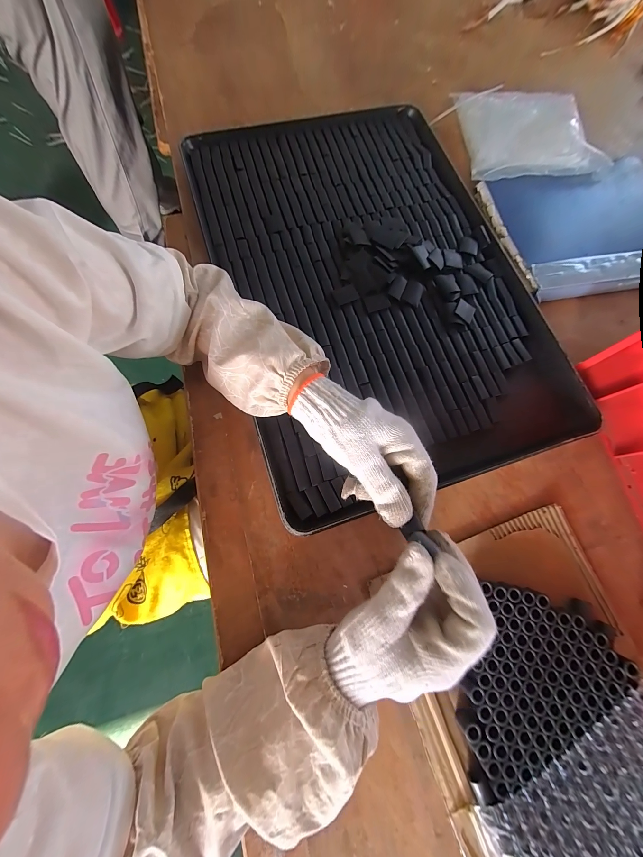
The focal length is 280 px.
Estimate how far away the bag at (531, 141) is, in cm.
45.8
